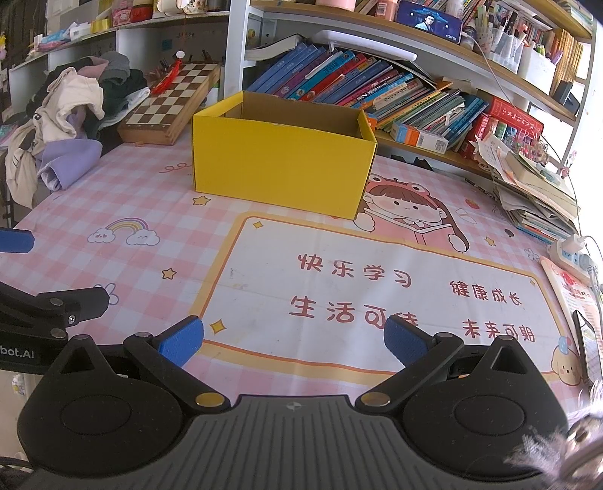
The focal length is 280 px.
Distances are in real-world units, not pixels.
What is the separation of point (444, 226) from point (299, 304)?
0.30 m

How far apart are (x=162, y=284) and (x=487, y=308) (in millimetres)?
382

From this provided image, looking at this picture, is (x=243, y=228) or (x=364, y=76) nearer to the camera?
(x=243, y=228)

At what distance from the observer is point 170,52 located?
0.75 meters

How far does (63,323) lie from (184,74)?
2.268 ft

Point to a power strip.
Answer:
(573,253)

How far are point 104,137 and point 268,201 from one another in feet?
1.38

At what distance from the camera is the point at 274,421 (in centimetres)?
5.0

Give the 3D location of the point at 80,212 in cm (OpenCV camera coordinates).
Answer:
(-31.3, -5.7, 32.9)

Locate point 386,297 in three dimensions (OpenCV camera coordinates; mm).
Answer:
(102, 50, 288)

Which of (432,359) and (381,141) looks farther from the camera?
(381,141)

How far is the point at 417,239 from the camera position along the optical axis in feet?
1.24

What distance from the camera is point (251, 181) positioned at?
36.9 cm

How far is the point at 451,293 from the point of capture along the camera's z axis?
0.30 meters

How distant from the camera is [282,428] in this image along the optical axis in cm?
4.8

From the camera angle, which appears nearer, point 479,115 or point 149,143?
point 149,143

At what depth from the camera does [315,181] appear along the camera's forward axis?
356 millimetres

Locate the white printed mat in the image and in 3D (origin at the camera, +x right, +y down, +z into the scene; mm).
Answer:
(377, 287), at (94, 40, 297)

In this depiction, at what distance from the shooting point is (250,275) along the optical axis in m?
0.29
